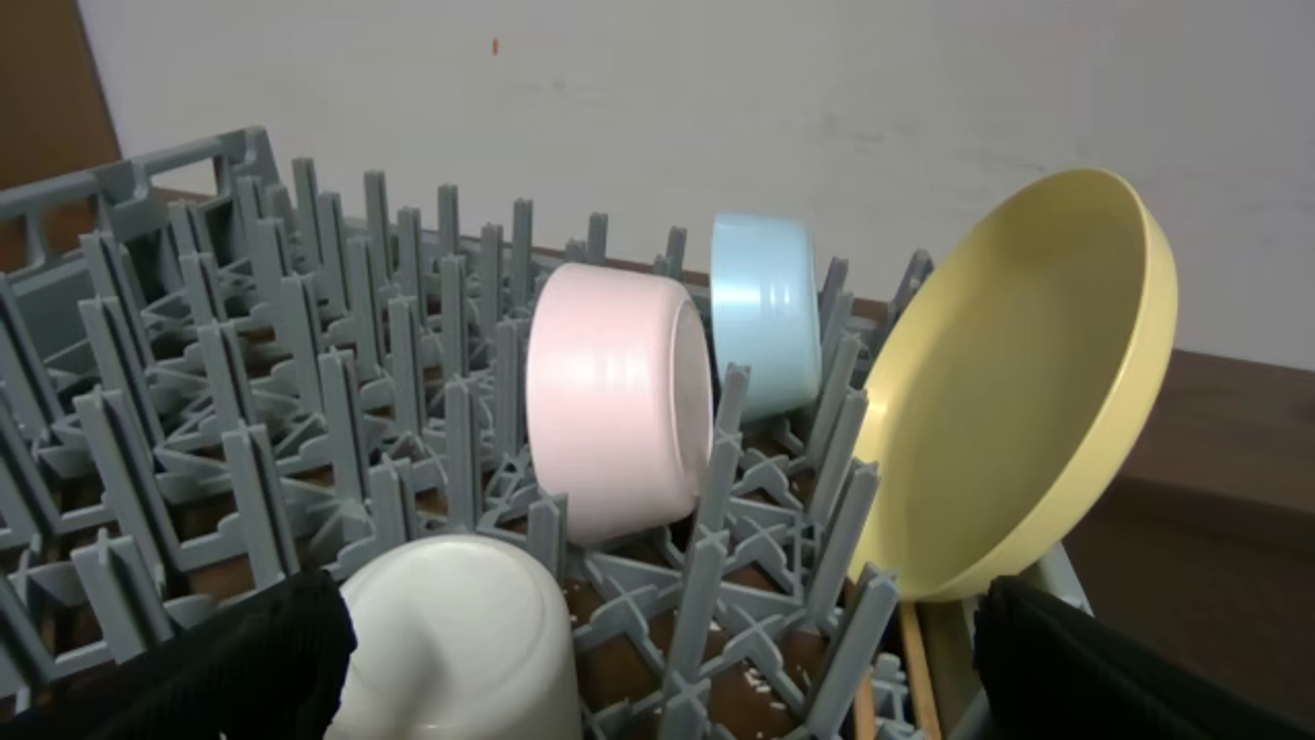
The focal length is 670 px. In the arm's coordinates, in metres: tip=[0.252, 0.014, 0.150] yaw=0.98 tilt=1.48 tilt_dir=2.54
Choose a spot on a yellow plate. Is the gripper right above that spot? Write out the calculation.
Yellow plate: pixel (1016, 377)
Where the gripper would land: below the image
Gap right in the image ≈ 0.153 m
Gap up in the image ≈ 0.172 m
Image right, in the arm's axes = (cos(yaw), sin(yaw)) = (cos(0.98), sin(0.98)) = (0.557, 0.830)
Image up, in the arm's axes = (-sin(yaw), cos(yaw)) = (-0.830, 0.557)
Move = gap right × image right + gap up × image up = 0.153 × (0.557, 0.830) + 0.172 × (-0.830, 0.557) = (-0.058, 0.223) m
Goal = tip + move = (0.252, 0.014) + (-0.058, 0.223) = (0.194, 0.237) m
Distance to move = √((-0.058)² + 0.223²) = 0.230 m
Lined up (within 0.02 m)? 0.230 ≥ 0.02, so no
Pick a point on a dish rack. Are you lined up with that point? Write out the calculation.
Dish rack: pixel (276, 401)
Where the gripper would land: below the image
Gap right in the image ≈ -0.189 m
Gap up in the image ≈ 0.230 m
Image right, in the arm's axes = (cos(yaw), sin(yaw)) = (cos(0.98), sin(0.98)) = (0.557, 0.830)
Image up, in the arm's axes = (-sin(yaw), cos(yaw)) = (-0.830, 0.557)
Move = gap right × image right + gap up × image up = -0.189 × (0.557, 0.830) + 0.230 × (-0.830, 0.557) = (-0.296, -0.029) m
Goal = tip + move = (0.252, 0.014) + (-0.296, -0.029) = (-0.044, -0.015) m
Distance to move = √((-0.296)² + (-0.029)²) = 0.297 m
Lined up (within 0.02 m)? 0.297 ≥ 0.02, so no
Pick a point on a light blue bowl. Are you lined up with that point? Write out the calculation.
Light blue bowl: pixel (765, 294)
Where the gripper would land: below the image
Gap right in the image ≈ 0.055 m
Gap up in the image ≈ 0.225 m
Image right, in the arm's axes = (cos(yaw), sin(yaw)) = (cos(0.98), sin(0.98)) = (0.557, 0.830)
Image up, in the arm's axes = (-sin(yaw), cos(yaw)) = (-0.830, 0.557)
Move = gap right × image right + gap up × image up = 0.055 × (0.557, 0.830) + 0.225 × (-0.830, 0.557) = (-0.156, 0.171) m
Goal = tip + move = (0.252, 0.014) + (-0.156, 0.171) = (0.096, 0.185) m
Distance to move = √((-0.156)² + 0.171²) = 0.231 m
Lined up (within 0.02 m)? 0.231 ≥ 0.02, so no
